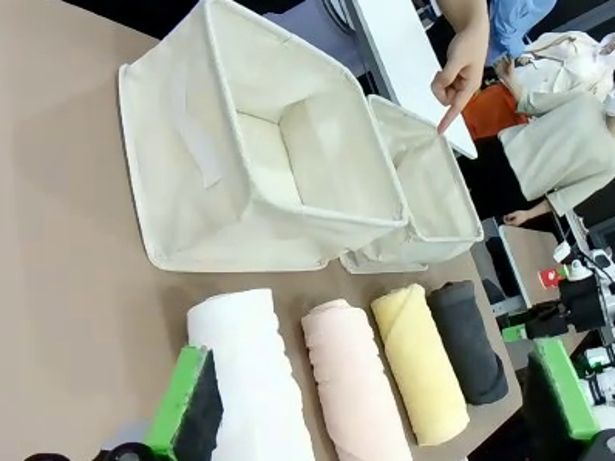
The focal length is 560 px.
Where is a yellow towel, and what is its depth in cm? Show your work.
Pixel: (408, 333)
Edge pixels: (394, 290), (447, 439)
Apparent size = √((447 - 394)² + (439 - 290)²) = 158 px
True size ≈ 20.9 cm
Depth = focal length · true size / apparent size = 560 · 20.9 / 158 = 74.1 cm
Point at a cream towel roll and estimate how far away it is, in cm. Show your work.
Pixel: (360, 413)
Edge pixels: (322, 410), (390, 389)
Apparent size = √((390 - 322)² + (410 - 389)²) = 71 px
True size ≈ 7.4 cm
Depth = focal length · true size / apparent size = 560 · 7.4 / 71 = 58.4 cm
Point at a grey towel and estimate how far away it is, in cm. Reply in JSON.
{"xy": [453, 308], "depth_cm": 87.5}
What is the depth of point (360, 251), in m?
0.74
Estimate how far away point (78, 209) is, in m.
0.42
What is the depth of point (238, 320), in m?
0.43
